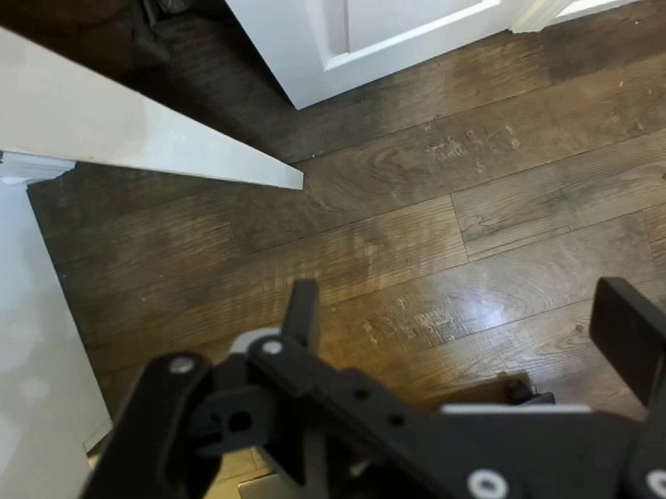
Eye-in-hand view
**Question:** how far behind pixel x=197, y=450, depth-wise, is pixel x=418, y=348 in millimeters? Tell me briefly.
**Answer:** 1000 mm, approximately.

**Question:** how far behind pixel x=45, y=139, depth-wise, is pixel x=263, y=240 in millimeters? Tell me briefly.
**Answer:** 905 mm, approximately.

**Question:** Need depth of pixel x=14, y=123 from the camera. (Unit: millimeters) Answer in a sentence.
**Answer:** That's 170 mm.

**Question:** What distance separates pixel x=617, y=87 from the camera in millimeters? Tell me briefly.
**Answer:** Maybe 1023 mm.

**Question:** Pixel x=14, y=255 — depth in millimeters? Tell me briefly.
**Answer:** 1003 mm from the camera.

